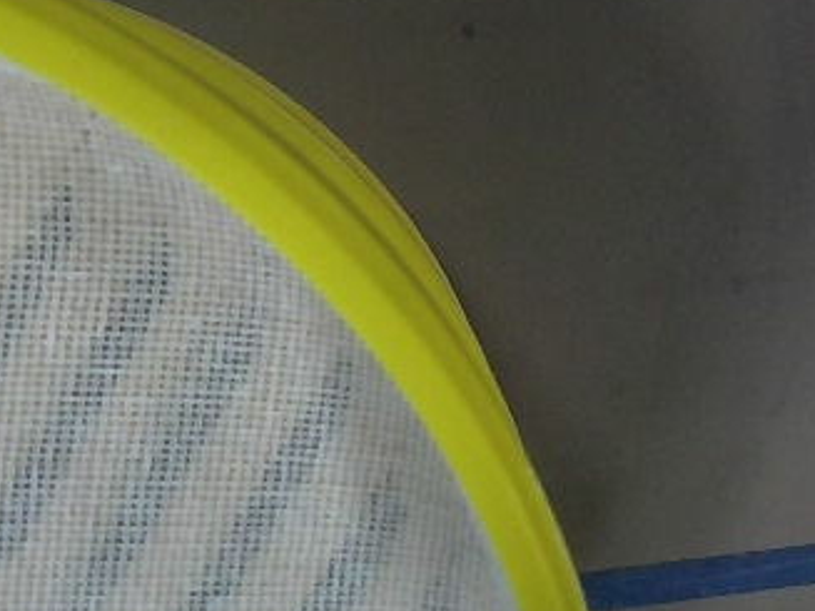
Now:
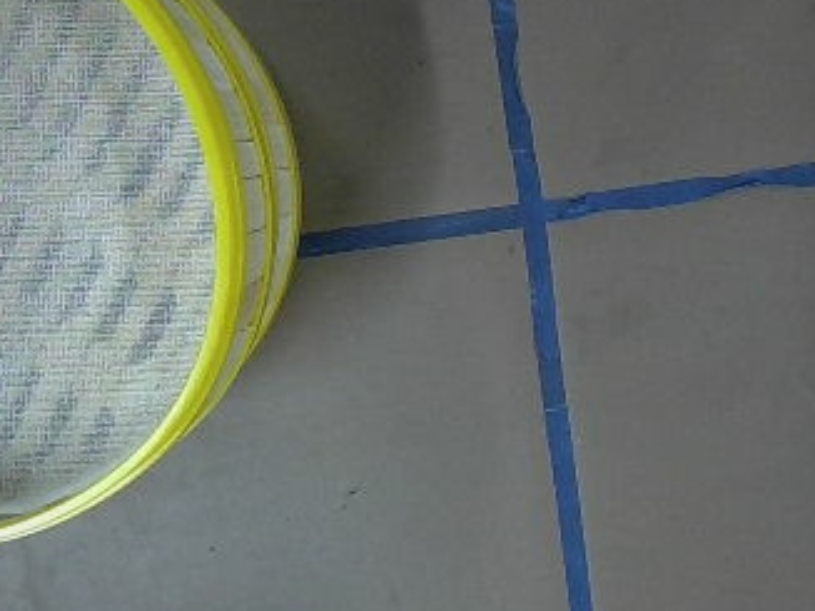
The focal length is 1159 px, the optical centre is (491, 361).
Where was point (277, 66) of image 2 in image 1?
[476, 288]
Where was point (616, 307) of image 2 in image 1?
out of view
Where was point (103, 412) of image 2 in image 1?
out of view
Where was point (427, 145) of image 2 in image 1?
[736, 435]
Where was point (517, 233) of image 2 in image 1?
out of view
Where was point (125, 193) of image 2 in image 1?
out of view
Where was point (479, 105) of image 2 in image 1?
out of view
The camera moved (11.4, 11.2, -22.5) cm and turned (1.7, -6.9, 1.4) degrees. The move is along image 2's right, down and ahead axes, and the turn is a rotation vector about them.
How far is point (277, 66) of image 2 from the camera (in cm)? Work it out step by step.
Same point in image 1: (476, 288)
Lens distortion: small
Corrected for the turn = (476, 288) rotated by (-1.7, 6.9, -1.4) degrees = (615, 321)
Parallax in x = 615 - 277 = 338 px
Pixels from centre = 615 - 491 = 124 px
Depth = (focal length × move right - pixels from centre × move ahead) / parallax = (1159 × 11.4 - 124 × (-22.5)) / 338 = (13212.6 - (-2790)) / 338 = 16002.6 / 338 = 47.3 cm
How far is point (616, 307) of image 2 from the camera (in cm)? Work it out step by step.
Same point in image 1: out of view, so can't triangulate
Estimated depth ≈ 49.0 cm
